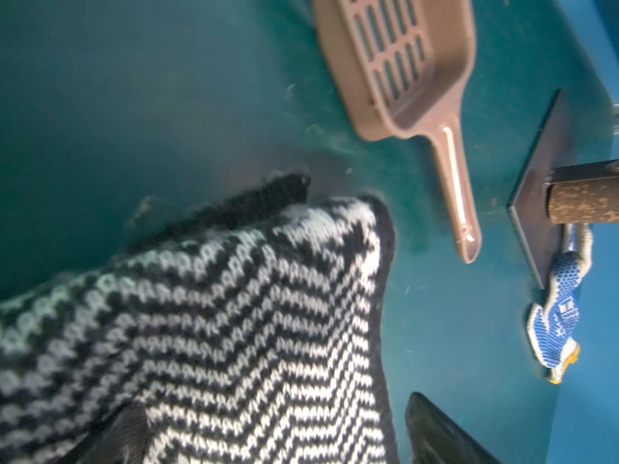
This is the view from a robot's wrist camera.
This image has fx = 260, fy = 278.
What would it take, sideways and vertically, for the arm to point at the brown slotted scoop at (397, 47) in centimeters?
Right 5.8 cm, then up 11.0 cm
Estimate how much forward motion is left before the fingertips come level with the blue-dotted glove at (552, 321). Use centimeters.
17.3 cm
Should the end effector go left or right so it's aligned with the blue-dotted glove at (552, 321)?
Right
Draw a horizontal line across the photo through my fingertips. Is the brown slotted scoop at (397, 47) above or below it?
Above
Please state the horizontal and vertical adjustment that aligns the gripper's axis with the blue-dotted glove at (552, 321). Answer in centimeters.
Right 32.9 cm, then down 12.9 cm
